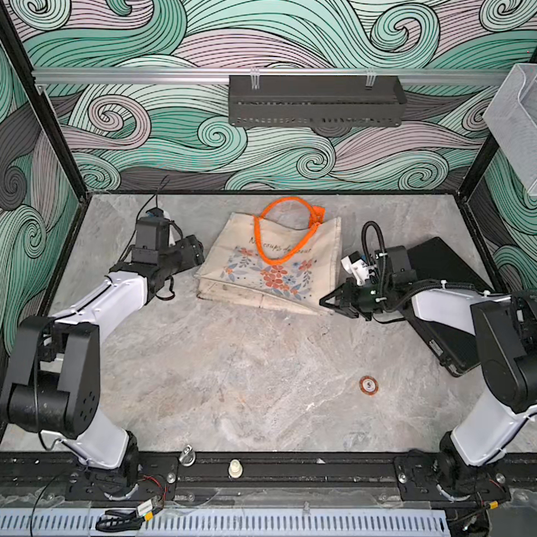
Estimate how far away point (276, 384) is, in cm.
86.4
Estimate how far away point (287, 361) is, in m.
0.90
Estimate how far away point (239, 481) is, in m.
0.76
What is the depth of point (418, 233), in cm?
114.1
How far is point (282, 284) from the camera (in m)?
0.98
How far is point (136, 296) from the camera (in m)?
0.63
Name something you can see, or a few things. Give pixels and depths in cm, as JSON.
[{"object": "white slotted cable duct", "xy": [143, 522], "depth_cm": 70.8}, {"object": "clear round knob", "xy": [188, 458], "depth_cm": 75.2}, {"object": "black base mounting rail", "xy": [172, 471], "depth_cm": 75.5}]
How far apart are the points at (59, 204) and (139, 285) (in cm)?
66.5
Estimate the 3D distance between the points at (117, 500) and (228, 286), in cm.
46.3
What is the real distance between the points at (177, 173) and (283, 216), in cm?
35.6
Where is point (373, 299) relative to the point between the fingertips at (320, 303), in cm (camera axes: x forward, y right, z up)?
-10.7, 9.1, 2.9
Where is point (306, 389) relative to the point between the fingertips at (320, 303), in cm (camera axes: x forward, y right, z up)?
-7.1, -4.2, -17.1
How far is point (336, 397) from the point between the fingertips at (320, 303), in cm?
20.1
